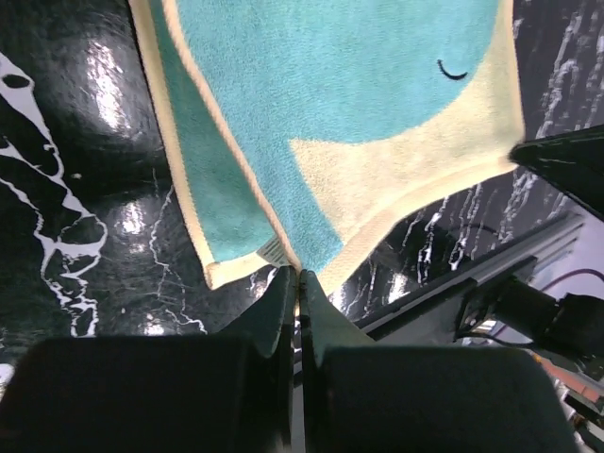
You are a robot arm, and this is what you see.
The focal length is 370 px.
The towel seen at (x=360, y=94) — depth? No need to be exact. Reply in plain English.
That's 20 cm.
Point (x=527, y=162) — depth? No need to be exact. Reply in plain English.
That's 26 cm.
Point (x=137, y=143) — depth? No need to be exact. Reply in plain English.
That's 16 cm.
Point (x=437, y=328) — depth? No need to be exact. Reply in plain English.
That's 44 cm.
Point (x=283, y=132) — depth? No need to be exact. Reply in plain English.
That's 17 cm.
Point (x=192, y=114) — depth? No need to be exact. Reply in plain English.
That's 16 cm.
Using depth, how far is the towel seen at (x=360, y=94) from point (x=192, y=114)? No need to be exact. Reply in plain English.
It comes to 9 cm.
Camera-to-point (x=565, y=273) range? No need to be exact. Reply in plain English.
About 73 cm.
